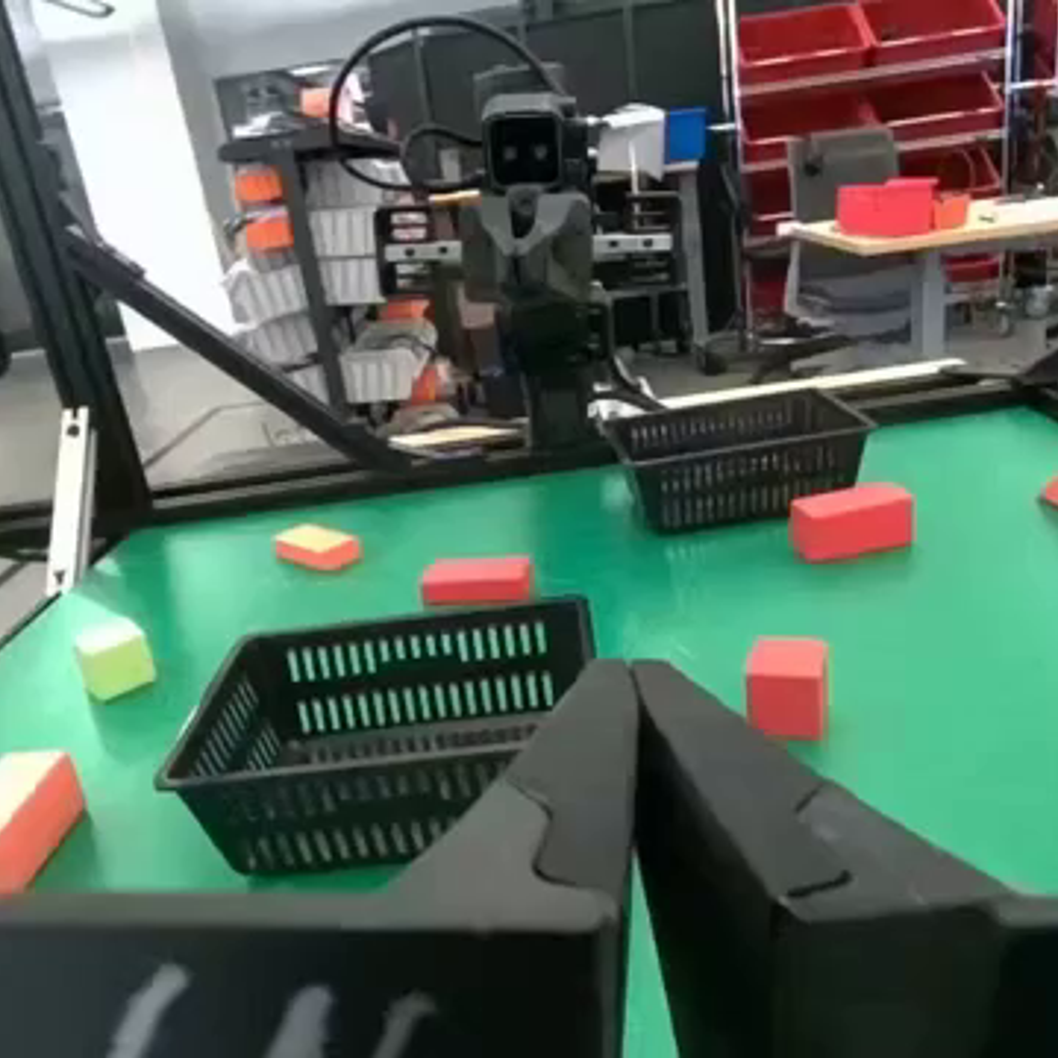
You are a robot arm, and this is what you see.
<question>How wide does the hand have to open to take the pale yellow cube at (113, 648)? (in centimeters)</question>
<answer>About 3.4cm across.</answer>
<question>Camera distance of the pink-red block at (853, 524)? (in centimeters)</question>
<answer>Roughly 52.4cm.</answer>
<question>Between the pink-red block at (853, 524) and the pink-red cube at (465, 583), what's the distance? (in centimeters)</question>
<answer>21.7cm</answer>
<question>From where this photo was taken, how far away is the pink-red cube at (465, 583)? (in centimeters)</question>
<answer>Close to 54.0cm.</answer>
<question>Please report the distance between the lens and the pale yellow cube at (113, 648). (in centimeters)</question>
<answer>The pale yellow cube at (113, 648) sits about 48.4cm away.</answer>
